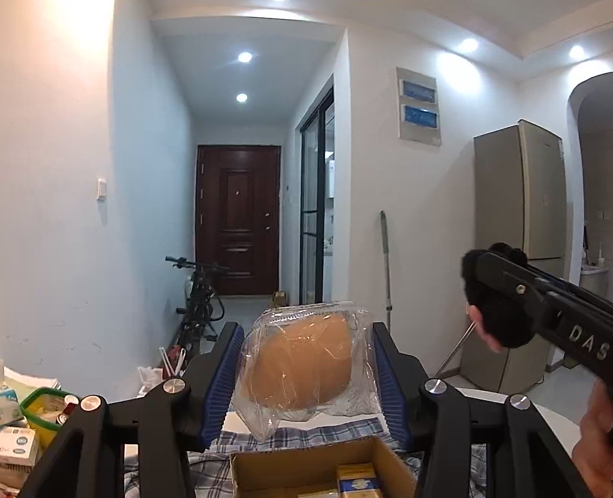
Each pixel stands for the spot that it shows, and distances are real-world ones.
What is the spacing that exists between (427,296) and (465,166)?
921 mm

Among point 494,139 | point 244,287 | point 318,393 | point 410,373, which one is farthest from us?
point 244,287

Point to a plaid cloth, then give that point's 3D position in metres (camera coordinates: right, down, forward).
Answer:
(208, 467), at (-0.154, 0.345, 0.358)

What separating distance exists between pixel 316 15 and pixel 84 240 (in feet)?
5.931

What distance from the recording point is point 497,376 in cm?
150.0

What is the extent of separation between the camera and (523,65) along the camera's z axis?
1574 millimetres

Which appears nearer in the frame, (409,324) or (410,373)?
(410,373)

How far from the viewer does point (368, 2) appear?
1307mm

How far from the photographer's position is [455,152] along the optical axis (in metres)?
1.734

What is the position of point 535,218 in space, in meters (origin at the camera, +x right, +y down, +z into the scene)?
(1.325, -0.178, 1.341)

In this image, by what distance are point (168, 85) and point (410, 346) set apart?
2.720 metres

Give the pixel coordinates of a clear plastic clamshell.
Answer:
[305, 377]

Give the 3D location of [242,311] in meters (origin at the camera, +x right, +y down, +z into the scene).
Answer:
(-0.782, 0.770, 3.554)

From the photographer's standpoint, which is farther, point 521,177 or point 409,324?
point 409,324

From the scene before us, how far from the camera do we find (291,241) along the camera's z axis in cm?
366.7

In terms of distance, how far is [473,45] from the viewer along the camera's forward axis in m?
1.546

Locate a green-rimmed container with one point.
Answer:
(41, 404)

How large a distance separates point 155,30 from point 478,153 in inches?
92.07

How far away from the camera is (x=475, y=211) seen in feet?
5.932

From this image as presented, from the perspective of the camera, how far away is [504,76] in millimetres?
1820
